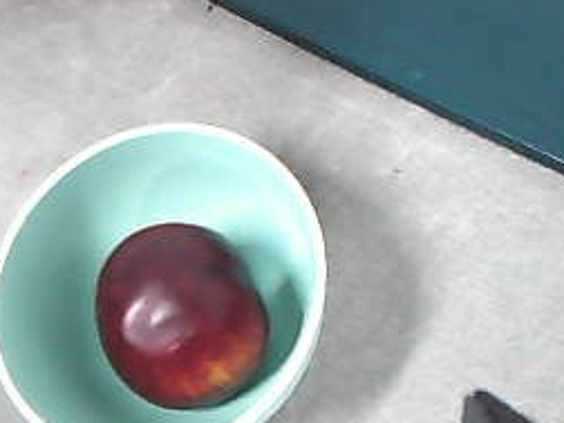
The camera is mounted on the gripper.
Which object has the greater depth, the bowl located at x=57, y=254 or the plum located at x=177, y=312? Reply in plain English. Measured from the camera, the farther of the bowl located at x=57, y=254 and the plum located at x=177, y=312 is the bowl.
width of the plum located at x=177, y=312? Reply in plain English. The breadth of the plum located at x=177, y=312 is about 5.5 cm.
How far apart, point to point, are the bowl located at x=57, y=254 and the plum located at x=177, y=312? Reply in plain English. The real-world distance between the bowl located at x=57, y=254 and the plum located at x=177, y=312 is approximately 7.8 cm.
